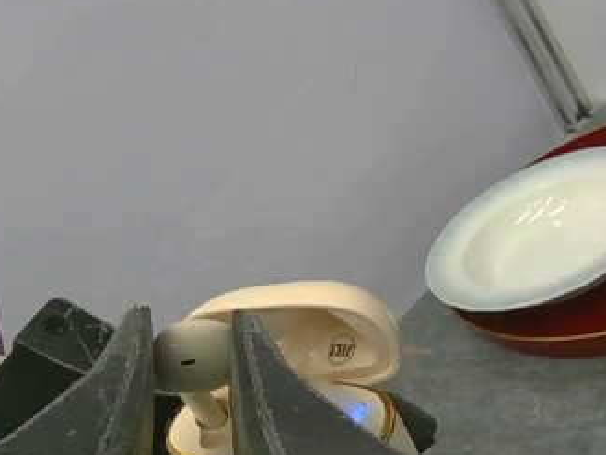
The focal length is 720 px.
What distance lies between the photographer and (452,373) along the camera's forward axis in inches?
24.06

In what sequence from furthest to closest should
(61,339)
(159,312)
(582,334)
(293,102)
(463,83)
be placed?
(463,83) > (293,102) > (159,312) > (582,334) > (61,339)

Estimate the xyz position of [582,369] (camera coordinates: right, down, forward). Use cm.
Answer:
(19.6, 10.0, 53.7)

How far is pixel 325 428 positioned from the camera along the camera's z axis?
0.088 meters

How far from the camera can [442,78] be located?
82.3 centimetres

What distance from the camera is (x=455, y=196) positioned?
33.10 inches

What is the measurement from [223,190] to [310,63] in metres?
0.161

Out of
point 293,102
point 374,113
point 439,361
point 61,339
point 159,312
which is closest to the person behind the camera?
point 61,339

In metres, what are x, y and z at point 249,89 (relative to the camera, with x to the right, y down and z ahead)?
(-0.053, -0.136, 0.708)

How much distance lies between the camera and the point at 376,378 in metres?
0.151

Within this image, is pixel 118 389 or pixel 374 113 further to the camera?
pixel 374 113

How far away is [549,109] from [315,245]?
0.356m

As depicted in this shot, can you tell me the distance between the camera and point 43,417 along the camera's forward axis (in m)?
0.088

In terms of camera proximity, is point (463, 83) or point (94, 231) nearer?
point (94, 231)

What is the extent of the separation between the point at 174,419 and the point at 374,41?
2.166 ft

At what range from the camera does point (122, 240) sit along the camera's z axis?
2.137 ft

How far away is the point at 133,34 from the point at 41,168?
15.0 cm

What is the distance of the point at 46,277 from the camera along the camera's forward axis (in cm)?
61.9

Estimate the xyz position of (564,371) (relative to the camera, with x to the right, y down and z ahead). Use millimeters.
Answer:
(186, 104, 545)

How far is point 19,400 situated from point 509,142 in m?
0.763

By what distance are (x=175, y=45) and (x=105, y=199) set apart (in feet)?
0.525

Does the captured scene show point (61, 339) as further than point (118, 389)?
Yes

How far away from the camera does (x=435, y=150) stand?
2.703 ft
